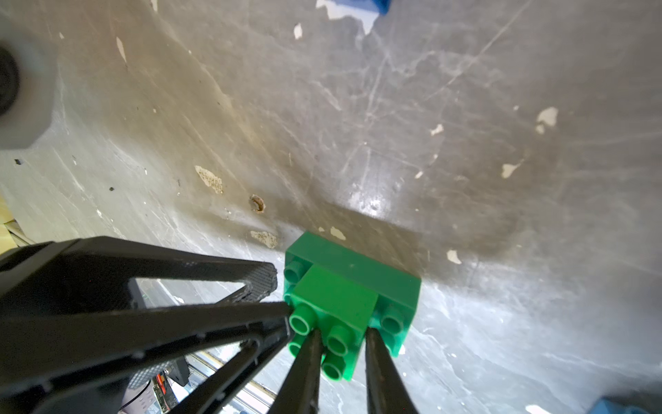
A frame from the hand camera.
### the surface at x=150, y=174 or the surface at x=554, y=365 nearer to camera
Answer in a sentence.
The surface at x=150, y=174 and the surface at x=554, y=365 differ in depth, and the closer of them is the surface at x=554, y=365.

### So is the long green brick at x=354, y=265 further from the camera than 200 mm, would you say? (Y/N)
N

### I'm trying to figure out if the surface at x=551, y=84 or the surface at x=540, y=337 is closer to the camera. Which? Answer in a sentence.
Of the surface at x=551, y=84 and the surface at x=540, y=337, the one in front from the camera's view is the surface at x=551, y=84.

### Estimate how far from the lens the square green brick at x=336, y=297 is. Answer in a sentence.
From the look of it, the square green brick at x=336, y=297 is 90 mm from the camera.

### Where along the depth axis is the surface at x=257, y=180, counting from the camera? Answer in a sentence.
From the viewpoint of this photo, the surface at x=257, y=180 is 111 mm away.

### How far back from the lens is the surface at x=372, y=65? Answer in a sentence.
Looking through the camera, the surface at x=372, y=65 is about 75 mm away.

### Estimate how far from the lens the surface at x=410, y=185 is. Answer in a sentence.
The camera is separated from the surface at x=410, y=185 by 85 mm.

